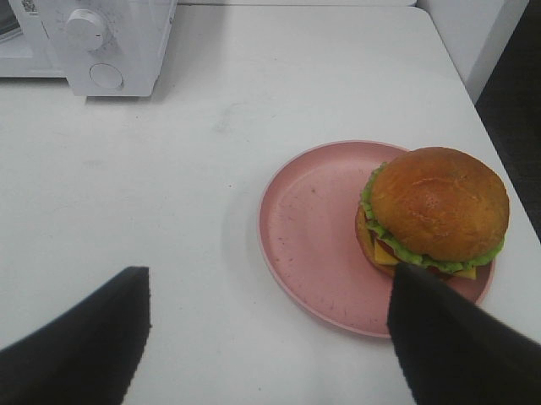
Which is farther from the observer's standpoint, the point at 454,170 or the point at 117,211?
the point at 117,211

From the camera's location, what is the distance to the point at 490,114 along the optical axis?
65.43 inches

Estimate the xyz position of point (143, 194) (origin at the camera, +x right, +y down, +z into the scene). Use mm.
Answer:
(-132, 9, 440)

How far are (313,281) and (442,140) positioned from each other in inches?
9.72

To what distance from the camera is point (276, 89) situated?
0.549m

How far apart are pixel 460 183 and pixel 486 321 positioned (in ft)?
0.803

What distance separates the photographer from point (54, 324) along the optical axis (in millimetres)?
85

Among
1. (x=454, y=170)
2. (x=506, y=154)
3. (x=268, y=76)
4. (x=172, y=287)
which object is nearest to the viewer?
(x=454, y=170)

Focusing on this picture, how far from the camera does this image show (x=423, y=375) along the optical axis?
4.02 inches

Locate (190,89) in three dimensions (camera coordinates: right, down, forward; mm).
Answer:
(-103, -125, 546)

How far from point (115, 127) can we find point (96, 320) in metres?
0.450

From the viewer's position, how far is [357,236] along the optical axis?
1.267 feet

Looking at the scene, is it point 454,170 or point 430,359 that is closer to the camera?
point 430,359

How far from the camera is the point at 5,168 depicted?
460mm

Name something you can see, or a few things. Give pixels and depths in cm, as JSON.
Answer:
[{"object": "pink plate", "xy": [313, 237], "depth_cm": 40.0}]

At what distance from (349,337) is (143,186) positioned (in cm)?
25.4

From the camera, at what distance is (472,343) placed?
0.080 m

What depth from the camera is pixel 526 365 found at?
0.070 m
